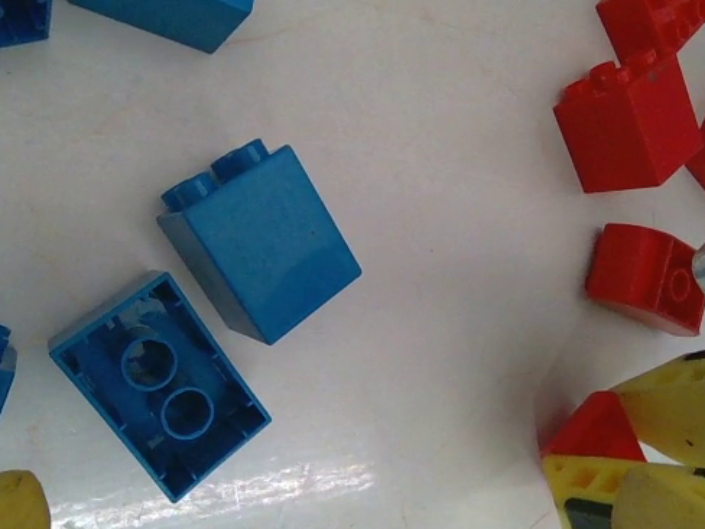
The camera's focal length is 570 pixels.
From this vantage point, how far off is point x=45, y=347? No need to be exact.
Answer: The camera is 14 cm from point x=45, y=347.
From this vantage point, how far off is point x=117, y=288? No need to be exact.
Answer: The camera is 15 cm from point x=117, y=288.
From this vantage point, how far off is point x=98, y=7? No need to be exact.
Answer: The camera is 14 cm from point x=98, y=7.
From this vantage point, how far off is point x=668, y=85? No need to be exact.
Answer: The camera is 21 cm from point x=668, y=85.
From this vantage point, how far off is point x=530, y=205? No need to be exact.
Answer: The camera is 22 cm from point x=530, y=205.
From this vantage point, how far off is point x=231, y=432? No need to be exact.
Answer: The camera is 14 cm from point x=231, y=432.
